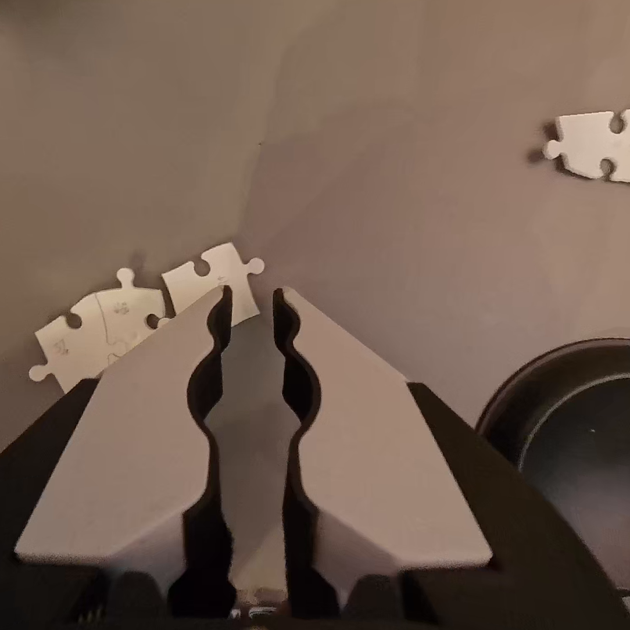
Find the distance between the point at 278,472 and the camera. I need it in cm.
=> 17 cm
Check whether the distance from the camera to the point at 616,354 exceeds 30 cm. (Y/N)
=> N
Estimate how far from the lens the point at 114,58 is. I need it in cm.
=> 16 cm
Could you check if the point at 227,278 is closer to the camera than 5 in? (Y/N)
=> N
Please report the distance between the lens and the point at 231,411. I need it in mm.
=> 165 mm
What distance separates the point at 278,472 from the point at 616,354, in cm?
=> 12 cm
